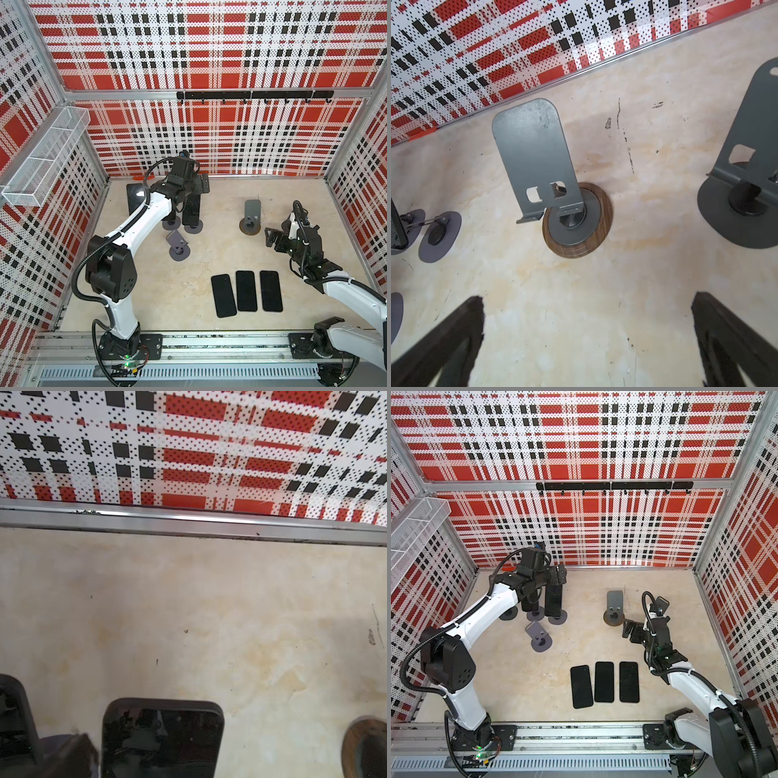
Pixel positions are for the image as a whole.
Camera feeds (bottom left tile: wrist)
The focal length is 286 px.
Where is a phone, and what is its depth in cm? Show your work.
Pixel: (161, 768)
Edges: (102, 771), (214, 774)
Span in the image = √((214 - 102)² + (774 - 771)²) = 112 px
Actual span ≈ 7.0 cm
Depth = focal length · actual span / span in the image = 286 · 7.0 / 112 = 17.9 cm
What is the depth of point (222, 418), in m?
0.339
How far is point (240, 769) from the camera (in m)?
0.305
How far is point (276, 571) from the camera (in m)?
0.418
